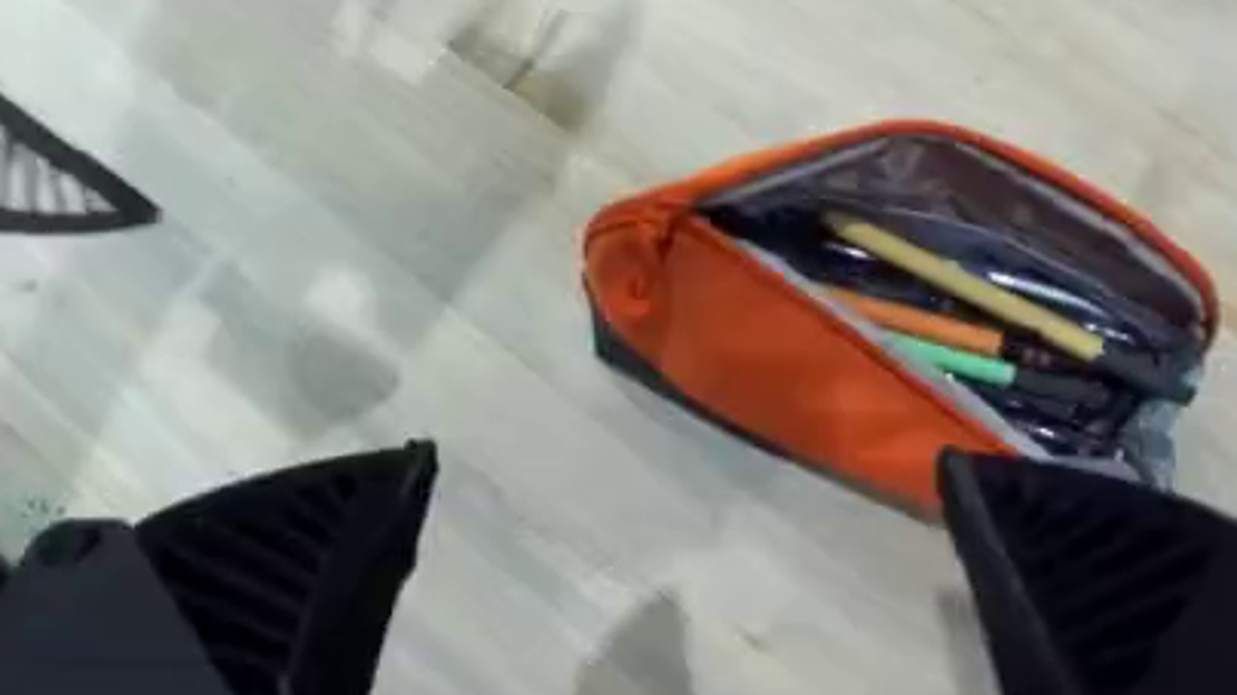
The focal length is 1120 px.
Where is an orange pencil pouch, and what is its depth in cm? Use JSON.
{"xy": [718, 255], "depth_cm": 38.2}
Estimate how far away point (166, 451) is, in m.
0.475
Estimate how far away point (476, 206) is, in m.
0.489
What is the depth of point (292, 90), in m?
0.513
